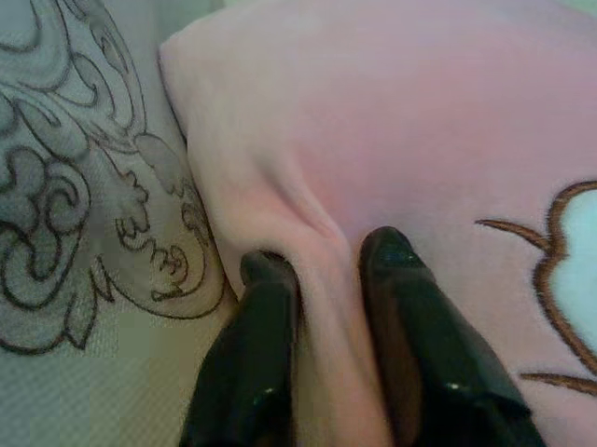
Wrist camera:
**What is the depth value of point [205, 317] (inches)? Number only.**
4.5

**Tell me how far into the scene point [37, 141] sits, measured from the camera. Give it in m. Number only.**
0.087

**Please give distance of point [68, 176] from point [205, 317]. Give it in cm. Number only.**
5.4

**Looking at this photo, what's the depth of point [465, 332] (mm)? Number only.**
64

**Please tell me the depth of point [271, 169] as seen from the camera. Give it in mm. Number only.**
114

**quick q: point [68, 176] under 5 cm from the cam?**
No.

